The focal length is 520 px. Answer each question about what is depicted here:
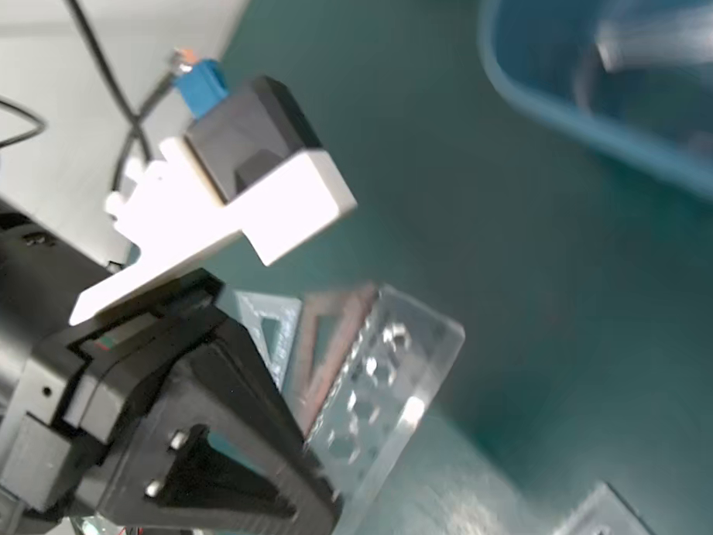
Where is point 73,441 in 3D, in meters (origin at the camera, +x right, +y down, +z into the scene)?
(-0.080, 0.046, 0.142)

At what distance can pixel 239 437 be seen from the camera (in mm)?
164

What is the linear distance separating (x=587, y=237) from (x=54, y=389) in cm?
22.0

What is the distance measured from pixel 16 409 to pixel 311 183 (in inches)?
4.00

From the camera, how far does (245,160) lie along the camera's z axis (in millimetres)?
146

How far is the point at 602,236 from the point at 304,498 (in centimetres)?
16.8

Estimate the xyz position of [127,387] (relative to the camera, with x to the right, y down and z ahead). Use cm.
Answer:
(-6.5, 3.2, 14.4)

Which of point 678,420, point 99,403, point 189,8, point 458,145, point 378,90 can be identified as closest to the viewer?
point 99,403

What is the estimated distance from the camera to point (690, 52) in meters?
0.24

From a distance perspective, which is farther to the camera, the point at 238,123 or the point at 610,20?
the point at 610,20

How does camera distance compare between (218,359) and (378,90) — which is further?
(378,90)

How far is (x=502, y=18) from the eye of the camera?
23.7 cm

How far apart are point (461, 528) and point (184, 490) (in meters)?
0.14

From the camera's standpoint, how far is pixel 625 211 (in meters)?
0.23

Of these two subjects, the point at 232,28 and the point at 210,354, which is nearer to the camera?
the point at 210,354

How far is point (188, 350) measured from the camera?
6.82 inches

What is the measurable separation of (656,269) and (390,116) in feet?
0.67

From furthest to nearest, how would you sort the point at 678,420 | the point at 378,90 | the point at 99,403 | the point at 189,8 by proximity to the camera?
the point at 189,8, the point at 378,90, the point at 678,420, the point at 99,403

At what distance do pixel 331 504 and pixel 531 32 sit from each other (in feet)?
0.69

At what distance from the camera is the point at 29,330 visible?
15.9 cm

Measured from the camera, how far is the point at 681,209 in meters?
0.22

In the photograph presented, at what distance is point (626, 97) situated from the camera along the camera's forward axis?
0.25 metres

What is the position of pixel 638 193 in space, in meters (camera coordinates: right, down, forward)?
(0.123, -0.029, 0.234)
